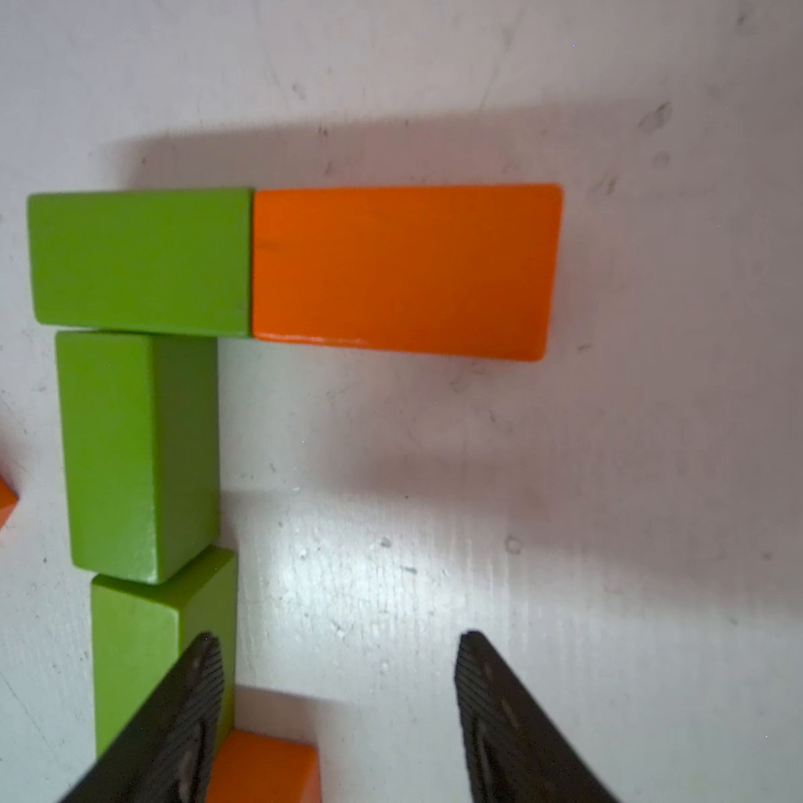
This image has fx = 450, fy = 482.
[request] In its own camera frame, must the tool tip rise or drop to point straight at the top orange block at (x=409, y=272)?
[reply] up
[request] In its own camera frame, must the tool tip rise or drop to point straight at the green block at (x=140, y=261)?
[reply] up
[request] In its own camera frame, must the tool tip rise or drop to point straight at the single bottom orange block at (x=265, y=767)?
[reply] down
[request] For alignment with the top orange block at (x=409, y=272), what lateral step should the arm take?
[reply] right 1.2 centimetres
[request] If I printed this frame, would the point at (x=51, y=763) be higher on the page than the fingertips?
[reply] no
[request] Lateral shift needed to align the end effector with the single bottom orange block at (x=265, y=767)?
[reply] left 2.5 centimetres
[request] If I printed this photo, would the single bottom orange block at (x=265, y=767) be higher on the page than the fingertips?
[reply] no
